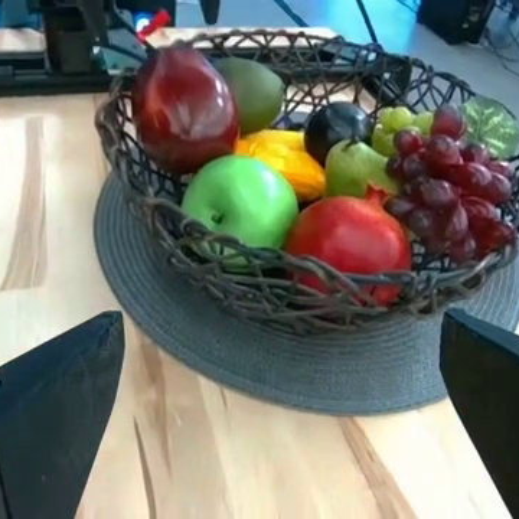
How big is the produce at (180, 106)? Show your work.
True size ≈ 8.6 cm
Edges: (153, 55), (208, 160)
Apparent size = √((208 − 153)² + (160 − 55)²) = 119 px
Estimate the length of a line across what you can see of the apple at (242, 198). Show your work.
True size ≈ 7.0 cm
Edges: (196, 176), (292, 223)
Apparent size = √((292 − 196)² + (223 − 176)²) = 107 px
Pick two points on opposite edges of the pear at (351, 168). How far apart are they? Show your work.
True size ≈ 3.9 cm
Edges: (326, 168), (384, 168)
Apparent size = 384 − 326 = 58 px
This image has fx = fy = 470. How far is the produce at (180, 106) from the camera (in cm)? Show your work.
Distance from the camera = focal length × true size / apparent size = 470 × 8.6 / 119 = 34.0 cm
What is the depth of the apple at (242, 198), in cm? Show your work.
Distance from the camera = focal length × true size / apparent size = 470 × 7.0 / 107 = 30.7 cm
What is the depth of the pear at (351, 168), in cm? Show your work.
Distance from the camera = focal length × true size / apparent size = 470 × 3.9 / 58 = 31.6 cm
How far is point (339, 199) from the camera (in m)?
0.291
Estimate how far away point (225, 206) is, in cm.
30.2
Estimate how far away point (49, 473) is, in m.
0.075
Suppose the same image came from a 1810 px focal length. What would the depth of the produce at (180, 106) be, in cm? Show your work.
Distance from the camera = focal length × true size / apparent size = 1810 × 8.6 / 119 = 130.8 cm
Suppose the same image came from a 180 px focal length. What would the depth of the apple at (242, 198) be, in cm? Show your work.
Distance from the camera = focal length × true size / apparent size = 180 × 7.0 / 107 = 11.8 cm
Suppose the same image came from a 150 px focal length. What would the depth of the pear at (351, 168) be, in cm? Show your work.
Distance from the camera = focal length × true size / apparent size = 150 × 3.9 / 58 = 10.1 cm
